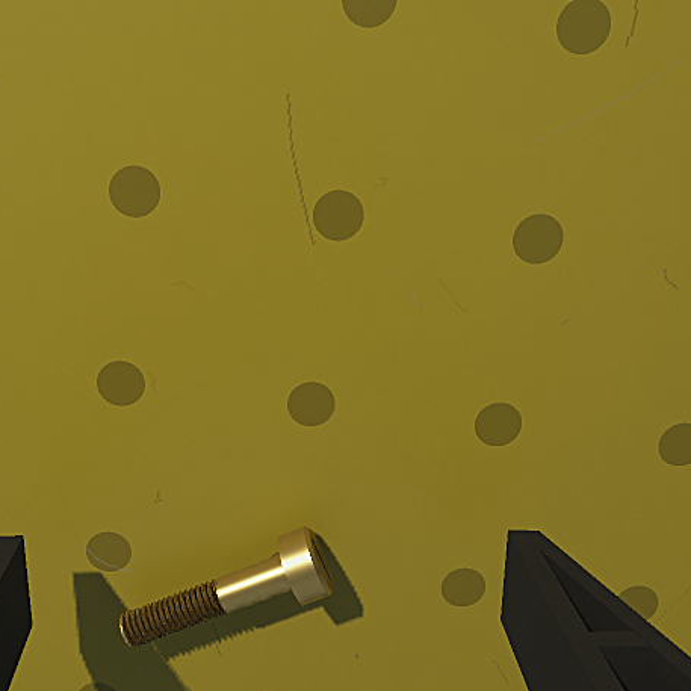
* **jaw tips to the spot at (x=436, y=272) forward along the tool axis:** 1.3 cm
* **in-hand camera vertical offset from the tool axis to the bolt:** down: 0.5 cm
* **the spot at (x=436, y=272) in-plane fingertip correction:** right: 2.5 cm and up: 4.3 cm
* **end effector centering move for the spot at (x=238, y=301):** left: 0.4 cm and up: 3.9 cm
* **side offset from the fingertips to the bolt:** left: 0.5 cm
